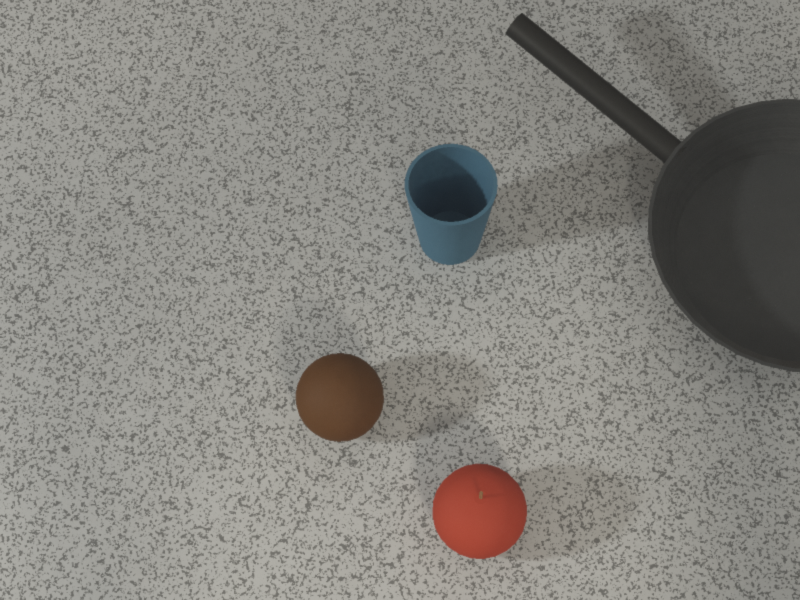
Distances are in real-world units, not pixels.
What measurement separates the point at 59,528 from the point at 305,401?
21.0cm

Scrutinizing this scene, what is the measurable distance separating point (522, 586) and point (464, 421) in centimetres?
13.6

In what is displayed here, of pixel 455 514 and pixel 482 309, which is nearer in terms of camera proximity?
pixel 455 514

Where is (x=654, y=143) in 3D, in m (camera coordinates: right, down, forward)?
(0.203, -0.125, 1.342)

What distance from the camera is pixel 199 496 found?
1269mm

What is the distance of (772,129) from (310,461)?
463 mm

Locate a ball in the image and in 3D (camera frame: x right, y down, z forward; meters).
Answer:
[339,397], at (-0.044, 0.072, 1.232)

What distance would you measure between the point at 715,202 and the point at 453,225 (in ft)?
0.78

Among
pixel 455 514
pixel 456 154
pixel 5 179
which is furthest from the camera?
pixel 5 179

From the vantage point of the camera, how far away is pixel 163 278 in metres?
1.35

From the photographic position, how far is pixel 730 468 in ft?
4.17

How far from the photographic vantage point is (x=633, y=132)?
1346 millimetres

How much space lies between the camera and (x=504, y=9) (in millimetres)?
1451

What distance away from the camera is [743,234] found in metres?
1.35

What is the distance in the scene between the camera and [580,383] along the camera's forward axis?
130.3cm

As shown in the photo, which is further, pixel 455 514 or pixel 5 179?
pixel 5 179

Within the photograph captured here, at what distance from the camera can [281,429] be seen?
1.29 m

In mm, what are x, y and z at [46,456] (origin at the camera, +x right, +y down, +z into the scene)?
(-270, 120, 1285)
